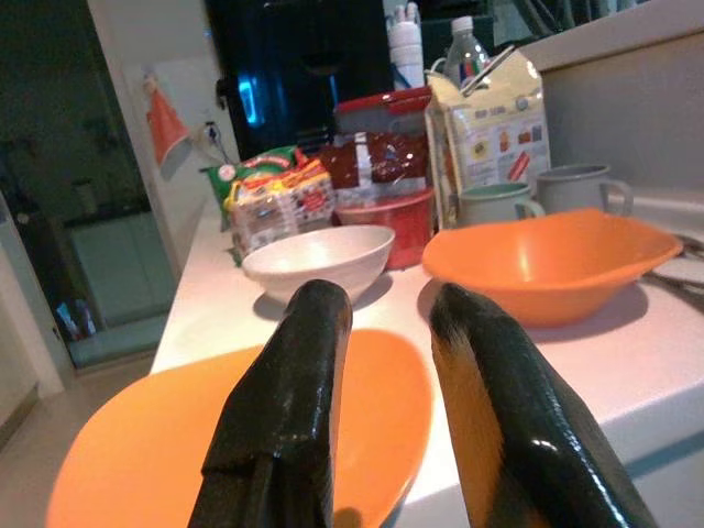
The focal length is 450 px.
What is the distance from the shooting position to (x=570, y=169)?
548mm

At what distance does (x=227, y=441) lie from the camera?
6.0cm

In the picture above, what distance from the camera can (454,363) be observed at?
84mm

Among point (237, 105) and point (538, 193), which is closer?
point (538, 193)

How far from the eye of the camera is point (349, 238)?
0.516 meters

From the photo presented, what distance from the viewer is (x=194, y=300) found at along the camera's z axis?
56.6 centimetres

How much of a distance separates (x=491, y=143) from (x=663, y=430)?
384mm

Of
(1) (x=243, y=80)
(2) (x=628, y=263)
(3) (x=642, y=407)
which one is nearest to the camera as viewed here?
(3) (x=642, y=407)

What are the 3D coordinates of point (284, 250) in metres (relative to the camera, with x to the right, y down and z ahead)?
(-0.081, -0.016, 0.510)

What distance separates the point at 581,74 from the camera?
0.535m

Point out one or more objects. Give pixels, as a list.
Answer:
- orange plate [165,435]

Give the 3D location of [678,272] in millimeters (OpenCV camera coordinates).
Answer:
(283, 7, 389)

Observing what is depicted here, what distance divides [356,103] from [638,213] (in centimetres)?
40.5

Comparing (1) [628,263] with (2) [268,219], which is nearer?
(1) [628,263]

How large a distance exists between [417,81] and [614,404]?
659 millimetres

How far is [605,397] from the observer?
0.258 metres

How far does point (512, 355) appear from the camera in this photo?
0.223 feet

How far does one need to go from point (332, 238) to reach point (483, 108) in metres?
0.245
